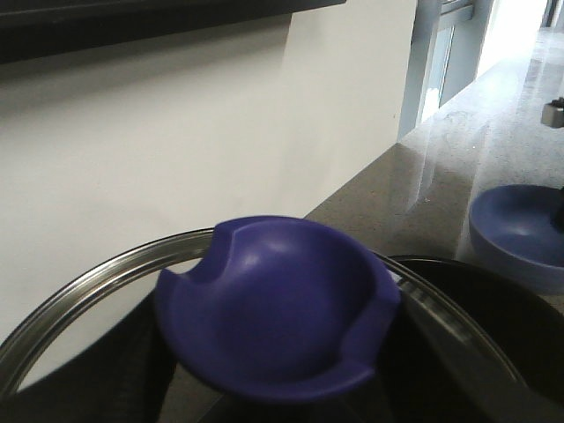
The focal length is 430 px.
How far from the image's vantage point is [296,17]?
0.474 m

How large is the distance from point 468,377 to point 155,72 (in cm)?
32.2

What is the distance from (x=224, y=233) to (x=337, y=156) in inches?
22.34

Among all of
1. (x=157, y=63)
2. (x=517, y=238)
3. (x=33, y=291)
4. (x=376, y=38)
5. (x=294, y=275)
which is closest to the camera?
(x=294, y=275)

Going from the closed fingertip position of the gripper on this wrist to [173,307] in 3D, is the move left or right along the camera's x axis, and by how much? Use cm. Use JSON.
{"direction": "left", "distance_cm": 2.4}

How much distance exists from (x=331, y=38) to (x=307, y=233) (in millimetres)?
473

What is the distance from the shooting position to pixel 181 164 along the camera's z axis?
0.395 m

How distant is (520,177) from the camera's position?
763mm

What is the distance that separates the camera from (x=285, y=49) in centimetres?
47.5

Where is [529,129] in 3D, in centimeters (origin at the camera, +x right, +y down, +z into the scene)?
(53.3, -14.0, 94.9)

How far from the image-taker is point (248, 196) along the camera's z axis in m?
0.504

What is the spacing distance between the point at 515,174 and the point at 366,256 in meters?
0.758

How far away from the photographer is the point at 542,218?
51.4cm

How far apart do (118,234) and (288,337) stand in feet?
0.944

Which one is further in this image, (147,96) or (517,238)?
(517,238)

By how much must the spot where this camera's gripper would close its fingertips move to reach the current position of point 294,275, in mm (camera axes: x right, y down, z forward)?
(4, -10, 4)

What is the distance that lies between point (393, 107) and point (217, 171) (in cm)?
48.1

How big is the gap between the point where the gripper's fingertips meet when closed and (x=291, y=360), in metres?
0.017

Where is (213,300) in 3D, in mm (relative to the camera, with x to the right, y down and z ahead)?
(-17, 27, 109)

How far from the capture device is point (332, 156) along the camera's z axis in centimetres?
66.2

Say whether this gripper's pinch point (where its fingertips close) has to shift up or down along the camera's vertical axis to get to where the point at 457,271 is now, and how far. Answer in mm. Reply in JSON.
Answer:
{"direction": "down", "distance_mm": 37}

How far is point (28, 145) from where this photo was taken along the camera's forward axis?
275 mm

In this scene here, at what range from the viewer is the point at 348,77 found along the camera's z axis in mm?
619

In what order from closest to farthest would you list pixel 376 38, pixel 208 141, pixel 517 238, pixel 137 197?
1. pixel 137 197
2. pixel 208 141
3. pixel 517 238
4. pixel 376 38

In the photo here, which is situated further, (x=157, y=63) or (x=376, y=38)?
(x=376, y=38)

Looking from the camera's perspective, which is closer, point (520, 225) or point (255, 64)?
point (255, 64)

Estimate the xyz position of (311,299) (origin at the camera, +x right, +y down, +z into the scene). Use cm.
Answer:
(0.8, 2.8, 11.5)
